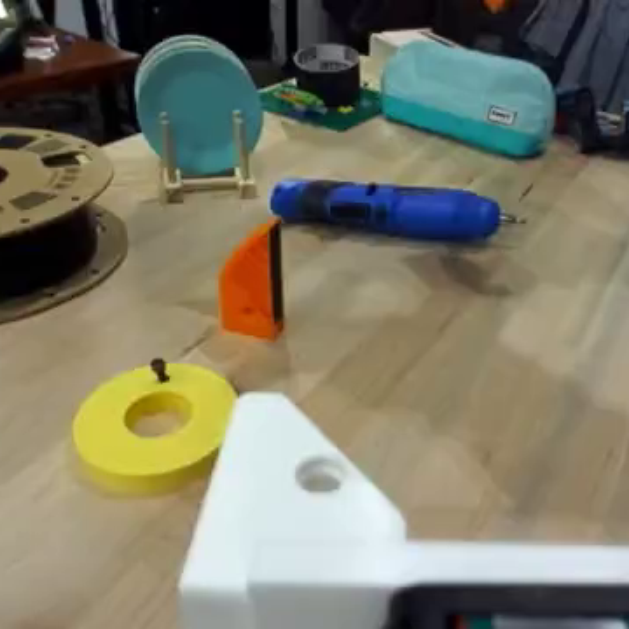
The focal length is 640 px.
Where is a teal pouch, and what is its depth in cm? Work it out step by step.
Pixel: (470, 95)
Edges: (382, 75), (552, 117)
Size in the image = √((552 − 382)² + (117 − 75)²) = 175 px
Real size ≈ 22.5 cm
Distance from the camera = focal length × real size / size in the image = 640 × 22.5 / 175 = 82.3 cm
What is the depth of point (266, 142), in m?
0.74
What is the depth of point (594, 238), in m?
0.61
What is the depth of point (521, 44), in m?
1.77
